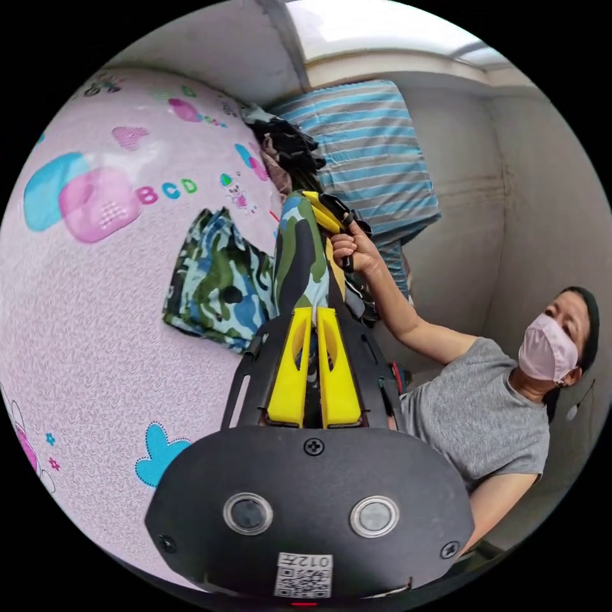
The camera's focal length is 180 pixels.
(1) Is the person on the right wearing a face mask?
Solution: Yes, the person has a pale pink mask over their nose and mouth.
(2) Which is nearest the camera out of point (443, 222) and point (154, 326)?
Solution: point (154, 326)
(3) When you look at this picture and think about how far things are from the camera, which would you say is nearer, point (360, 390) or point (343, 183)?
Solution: point (360, 390)
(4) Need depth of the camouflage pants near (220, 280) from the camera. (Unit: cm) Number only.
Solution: 31.8
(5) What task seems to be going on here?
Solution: Handling or folding clothes.
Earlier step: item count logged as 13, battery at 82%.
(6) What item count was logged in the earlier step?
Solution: 13 items.
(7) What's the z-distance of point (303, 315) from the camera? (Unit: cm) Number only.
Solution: 11.4
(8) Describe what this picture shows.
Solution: A person in a grey T-shirt is beside a pink patterned surface with camouflage clothing on it, seen from above a black gripper with yellow jaws.
